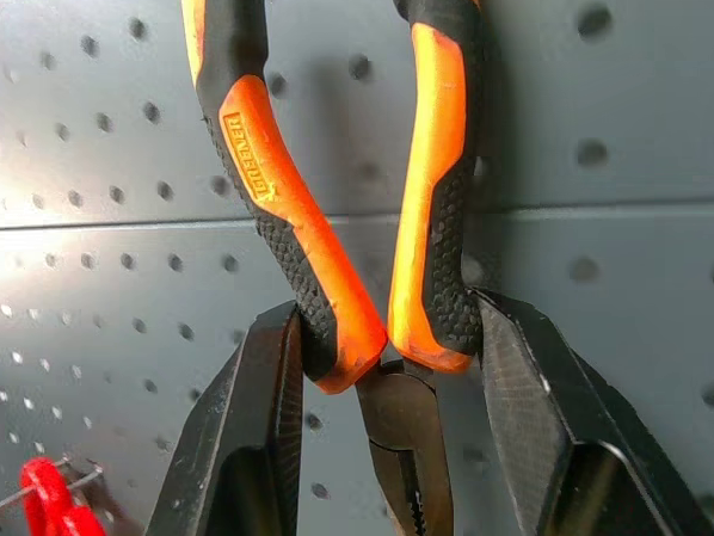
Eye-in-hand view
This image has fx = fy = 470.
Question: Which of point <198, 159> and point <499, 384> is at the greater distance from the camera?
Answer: point <198, 159>

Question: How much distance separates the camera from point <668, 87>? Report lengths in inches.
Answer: 3.5

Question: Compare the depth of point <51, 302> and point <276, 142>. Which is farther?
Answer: point <51, 302>

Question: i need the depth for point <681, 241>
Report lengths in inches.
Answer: 3.7

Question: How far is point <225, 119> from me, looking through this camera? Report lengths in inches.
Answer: 3.5

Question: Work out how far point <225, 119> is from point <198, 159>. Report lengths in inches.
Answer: 2.3

